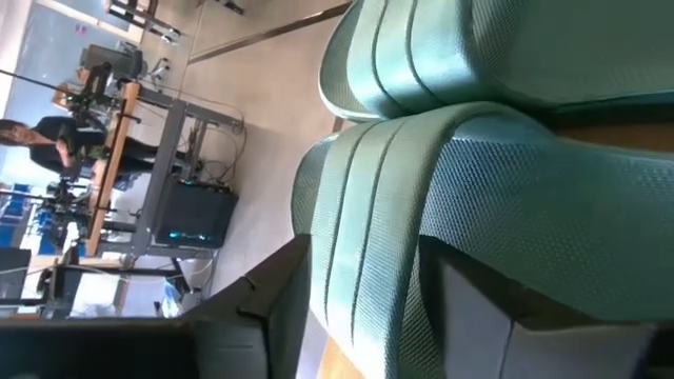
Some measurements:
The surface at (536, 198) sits 0.12 m from the camera.
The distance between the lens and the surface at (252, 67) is 2.86 m.
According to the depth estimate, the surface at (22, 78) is 3.30 m from the camera.
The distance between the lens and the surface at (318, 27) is 2.20 m.
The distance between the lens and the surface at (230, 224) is 2.70 m.
